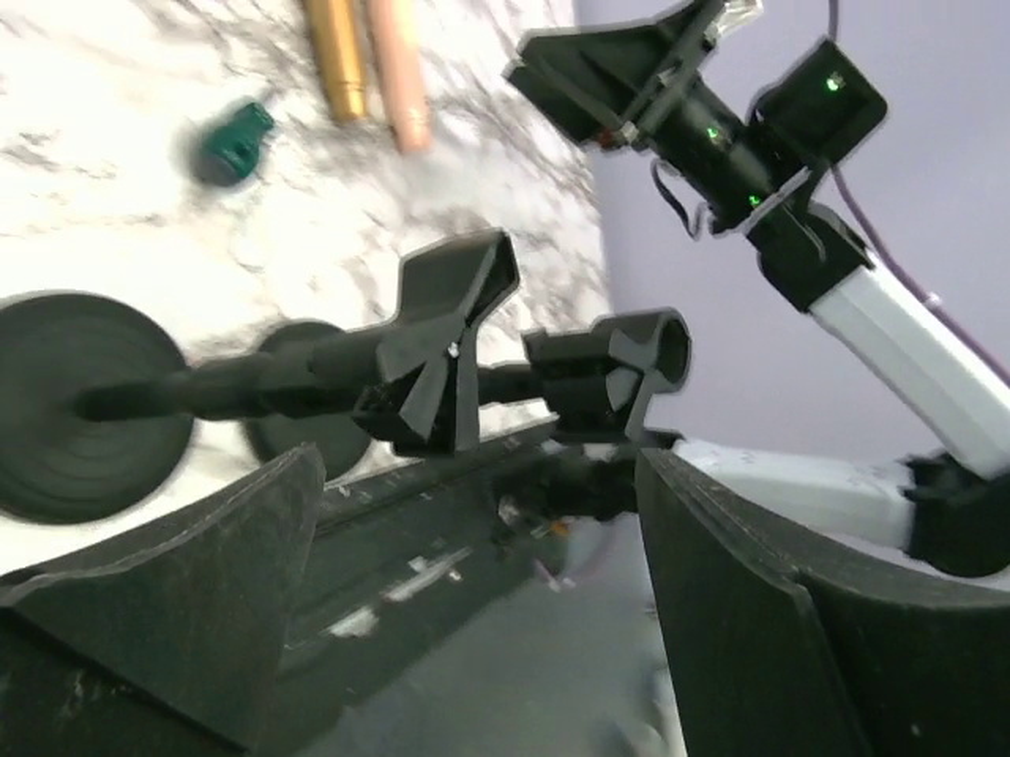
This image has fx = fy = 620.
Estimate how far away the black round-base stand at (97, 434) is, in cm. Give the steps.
Physical span: about 10.6 cm
Opposite edges: (97, 297), (97, 518)
Span in the image = 518 - 297 = 221 px
Depth = focal length * physical span / span in the image = 620 * 10.6 / 221 = 29.7 cm
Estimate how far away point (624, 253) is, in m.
0.90
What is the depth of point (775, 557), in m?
0.08
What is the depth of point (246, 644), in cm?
10.5
